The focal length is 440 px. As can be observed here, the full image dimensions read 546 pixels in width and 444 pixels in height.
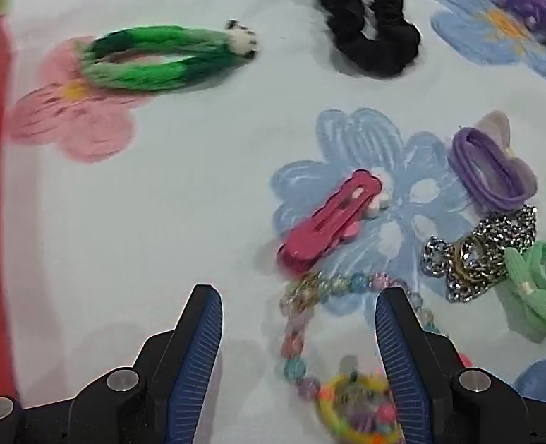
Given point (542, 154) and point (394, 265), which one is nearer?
point (394, 265)

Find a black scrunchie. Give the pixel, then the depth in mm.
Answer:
(363,16), 220 mm

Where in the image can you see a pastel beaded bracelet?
[293, 330]

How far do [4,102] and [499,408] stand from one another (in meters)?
0.23

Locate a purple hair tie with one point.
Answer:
[487, 164]

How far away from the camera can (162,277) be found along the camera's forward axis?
0.17 m

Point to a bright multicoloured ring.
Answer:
[360,412]

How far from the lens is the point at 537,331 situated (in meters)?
0.17

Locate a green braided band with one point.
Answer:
(155, 58)

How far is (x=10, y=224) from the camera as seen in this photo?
164mm

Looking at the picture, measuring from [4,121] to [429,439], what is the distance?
0.714 ft

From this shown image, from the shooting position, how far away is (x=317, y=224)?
0.18 metres

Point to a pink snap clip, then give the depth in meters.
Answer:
[329, 221], 0.181 meters

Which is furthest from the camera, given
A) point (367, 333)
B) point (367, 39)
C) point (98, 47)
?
point (367, 39)

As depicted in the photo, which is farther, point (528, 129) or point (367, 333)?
point (528, 129)

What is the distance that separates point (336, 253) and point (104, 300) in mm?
96

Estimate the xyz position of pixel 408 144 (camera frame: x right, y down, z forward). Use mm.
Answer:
(68, -39, 210)

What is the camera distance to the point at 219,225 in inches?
7.01

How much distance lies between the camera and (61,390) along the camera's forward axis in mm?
140

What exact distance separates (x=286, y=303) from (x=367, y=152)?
85 mm

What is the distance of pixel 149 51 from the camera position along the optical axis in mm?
208

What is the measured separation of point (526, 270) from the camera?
170mm

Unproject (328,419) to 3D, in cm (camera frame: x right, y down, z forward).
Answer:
(1.9, 7.0, 14.3)
